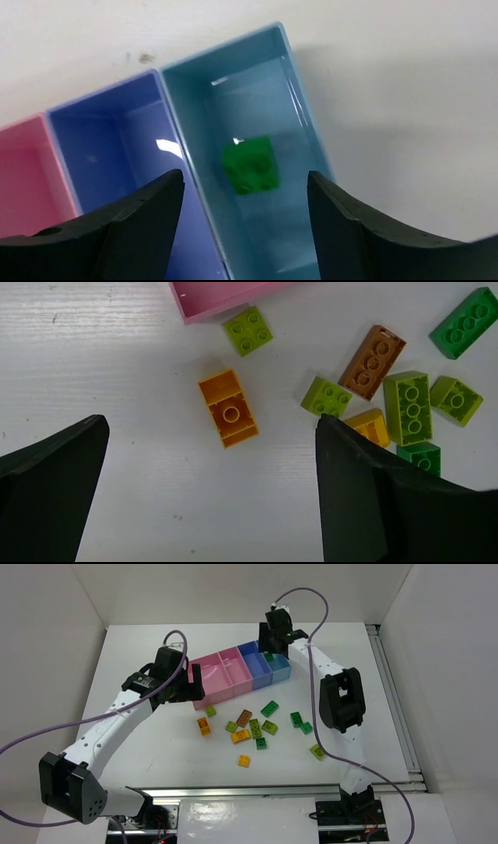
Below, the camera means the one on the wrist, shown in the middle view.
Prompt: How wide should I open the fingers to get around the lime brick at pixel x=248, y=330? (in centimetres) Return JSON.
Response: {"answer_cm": 3.1}

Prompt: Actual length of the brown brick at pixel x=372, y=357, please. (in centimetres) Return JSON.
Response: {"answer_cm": 6.4}

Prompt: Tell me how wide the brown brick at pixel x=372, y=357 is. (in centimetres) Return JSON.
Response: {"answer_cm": 3.5}

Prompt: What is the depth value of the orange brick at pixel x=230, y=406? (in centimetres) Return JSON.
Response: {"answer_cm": 28.0}

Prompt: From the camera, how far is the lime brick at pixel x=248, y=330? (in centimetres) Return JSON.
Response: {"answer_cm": 29.3}

